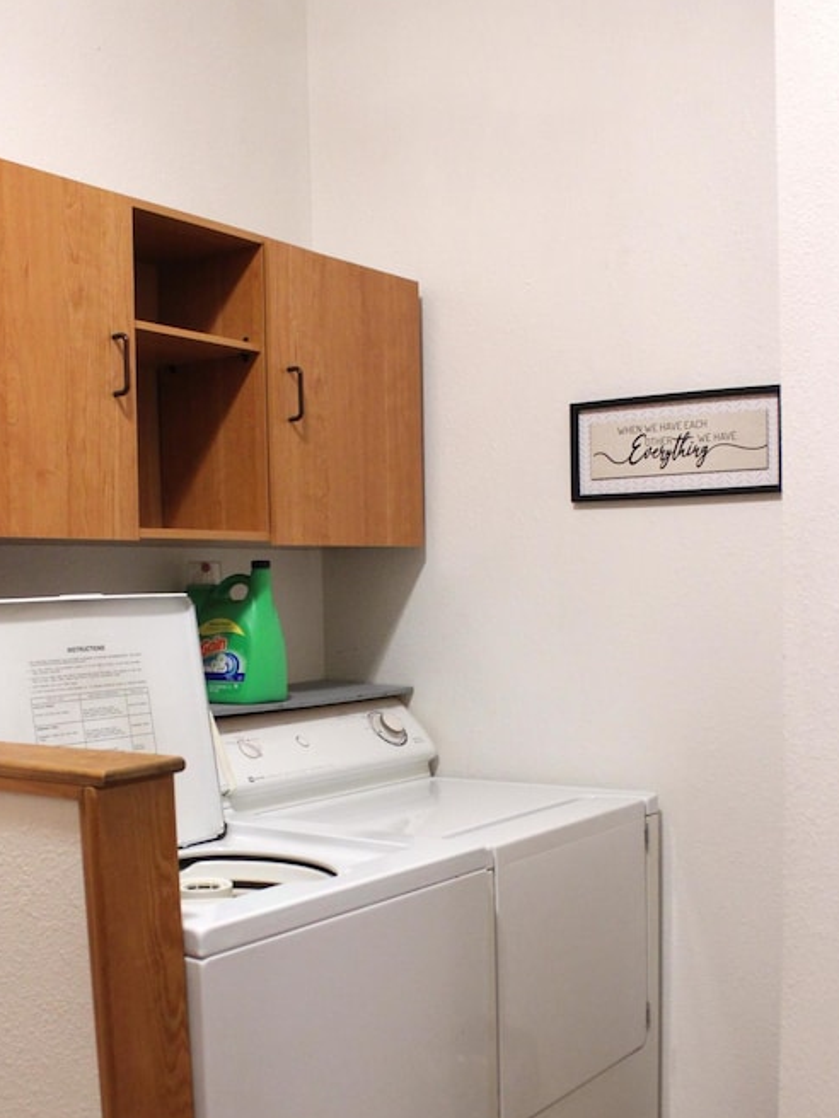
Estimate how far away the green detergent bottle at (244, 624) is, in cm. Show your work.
Opposite edges: (252, 560), (279, 703)
Physical size ~ 28.3 cm
Size in the image = sqrt((279 - 252)**2 + (703 - 560)**2) = 146 px
Focal length ~ 1410 px
Depth = focal length * physical size / size in the image = 1410 * 28.3 / 146 = 273.3 cm
